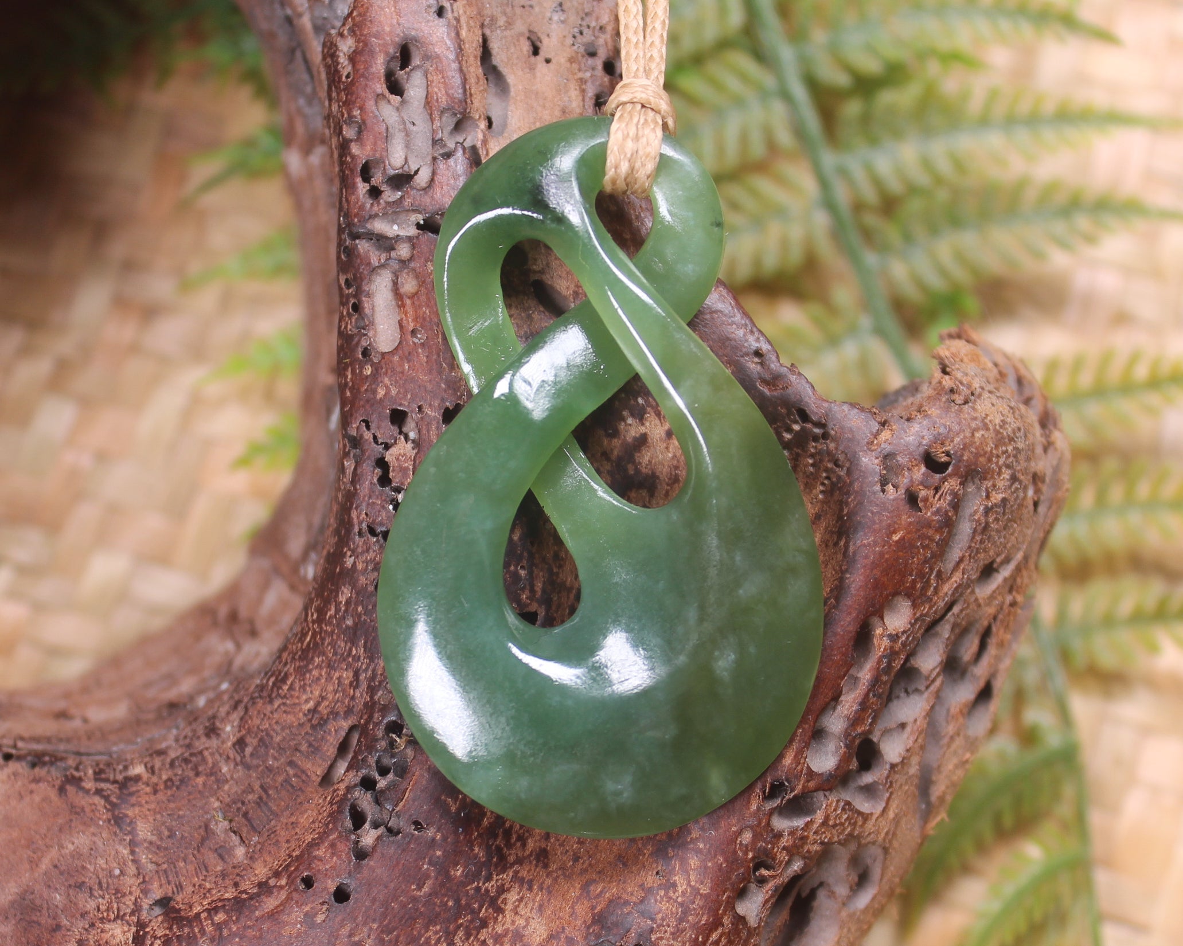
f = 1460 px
Prompt: How long is the jade loop, measured along its longest visible side? (in millimeters)
Response: approx. 54 mm

Prompt: The jade loop less wide than 73 mm? (yes/no)
Response: yes

Prompt: Camera-to-jade loop range? (in millimeters)
Response: approx. 111 mm

